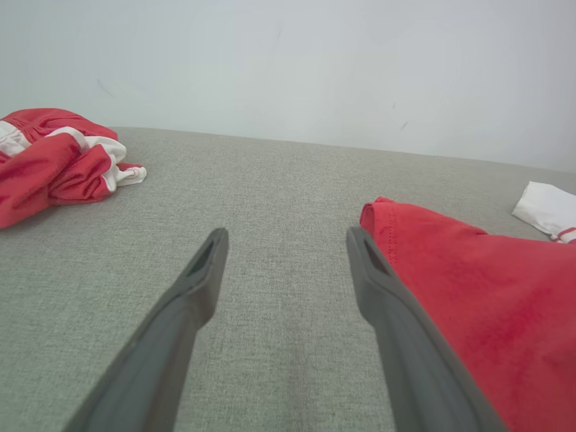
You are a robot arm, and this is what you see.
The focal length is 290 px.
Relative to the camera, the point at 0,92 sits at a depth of 51.7 centimeters.
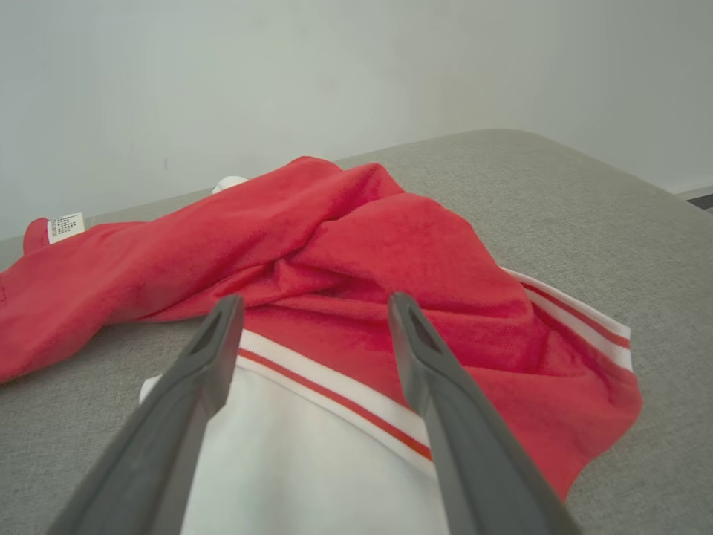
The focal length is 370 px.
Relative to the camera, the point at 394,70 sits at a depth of 53.2 centimeters.
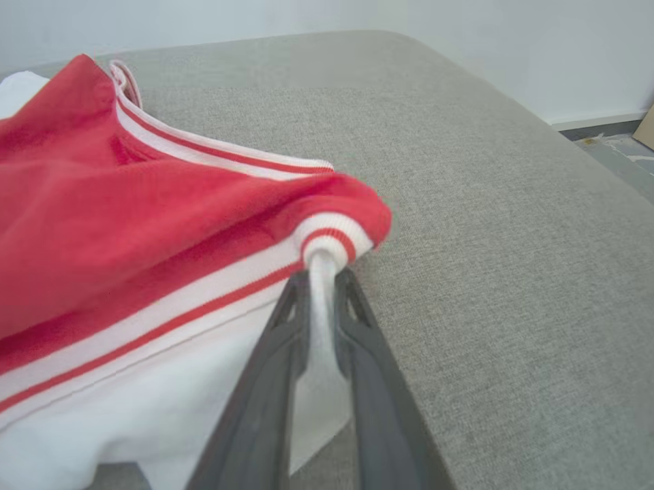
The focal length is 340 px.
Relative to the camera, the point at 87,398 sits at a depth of 10.0 centimeters.
